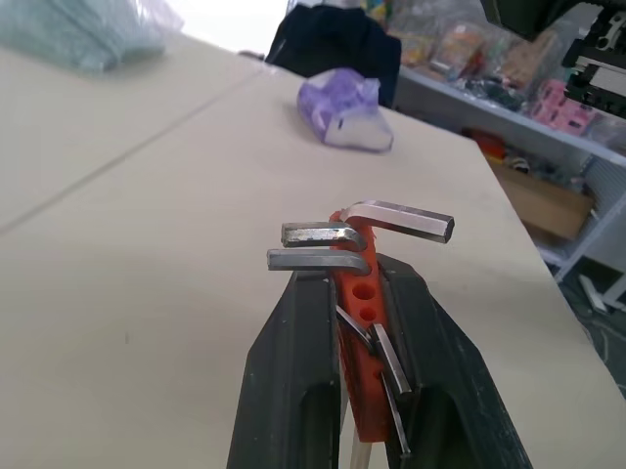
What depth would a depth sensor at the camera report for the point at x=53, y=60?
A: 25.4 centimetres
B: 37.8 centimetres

B

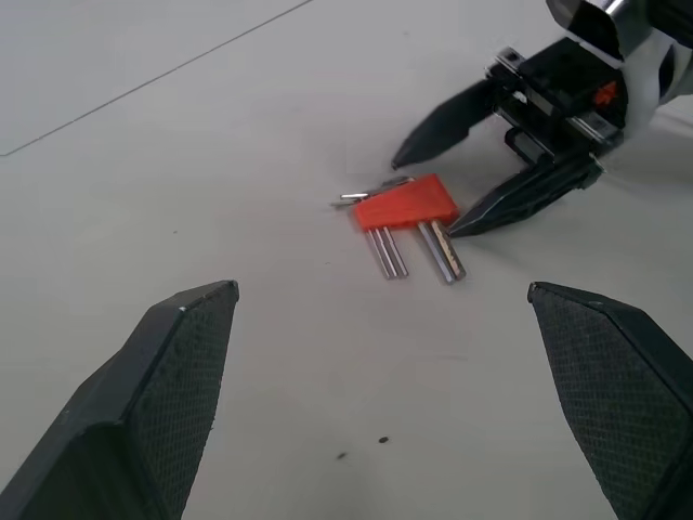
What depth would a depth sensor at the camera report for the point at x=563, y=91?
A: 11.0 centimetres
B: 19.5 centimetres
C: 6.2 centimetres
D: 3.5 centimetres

B

